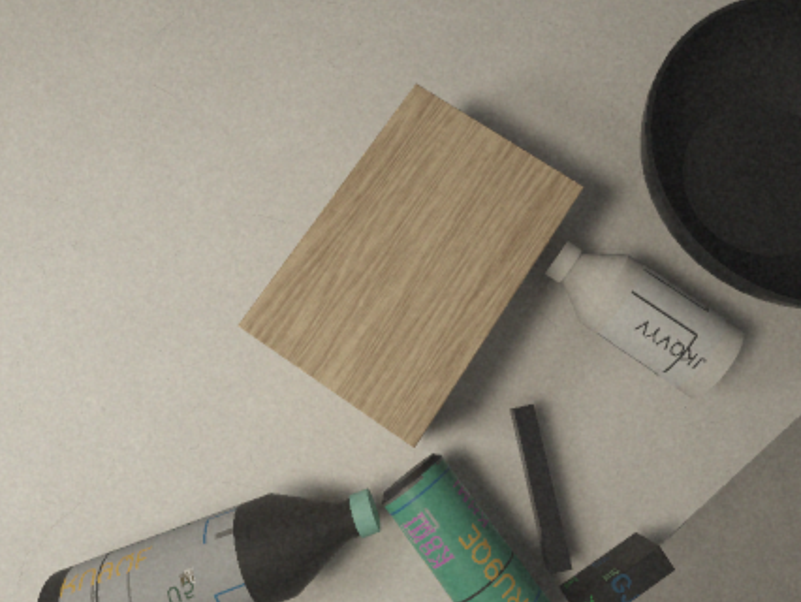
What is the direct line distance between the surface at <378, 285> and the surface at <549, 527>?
8.4 inches
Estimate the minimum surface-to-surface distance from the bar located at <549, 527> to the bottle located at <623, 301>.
2.8 inches
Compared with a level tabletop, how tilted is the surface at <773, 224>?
0°
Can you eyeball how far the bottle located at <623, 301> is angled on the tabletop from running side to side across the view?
36°
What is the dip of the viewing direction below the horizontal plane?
80°
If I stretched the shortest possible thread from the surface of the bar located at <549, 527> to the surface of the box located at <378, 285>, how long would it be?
1.8 inches
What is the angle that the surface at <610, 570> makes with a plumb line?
1°
